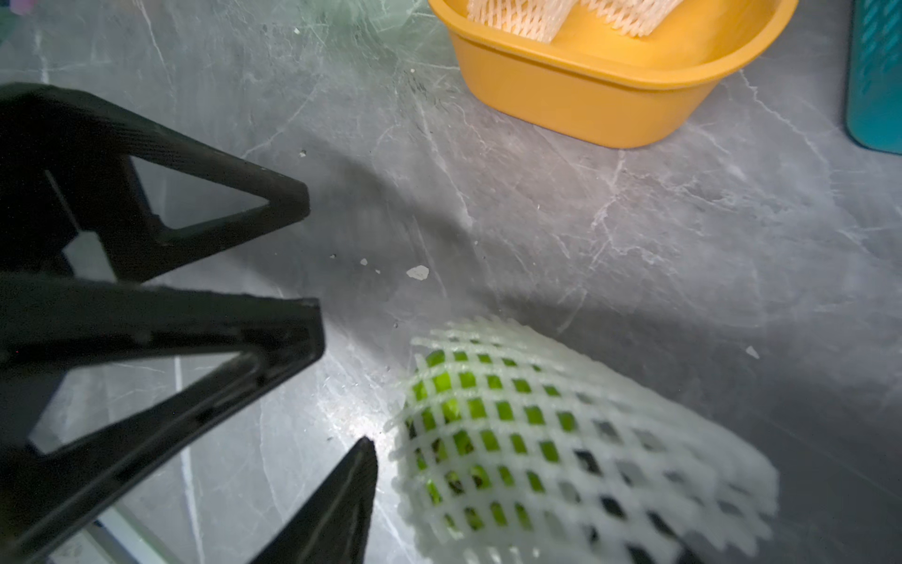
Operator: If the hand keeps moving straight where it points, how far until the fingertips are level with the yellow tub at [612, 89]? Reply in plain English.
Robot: Approx. 9.5 cm.
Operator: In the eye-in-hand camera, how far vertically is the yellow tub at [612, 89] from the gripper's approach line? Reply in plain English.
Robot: Should be 9.4 cm up.
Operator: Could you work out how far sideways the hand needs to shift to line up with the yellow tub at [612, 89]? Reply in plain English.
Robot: Close to 6.3 cm right.
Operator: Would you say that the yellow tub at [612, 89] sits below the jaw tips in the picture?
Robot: No.
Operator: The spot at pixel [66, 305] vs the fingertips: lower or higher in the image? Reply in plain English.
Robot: In the image, the spot at pixel [66, 305] appears higher than the fingertips.
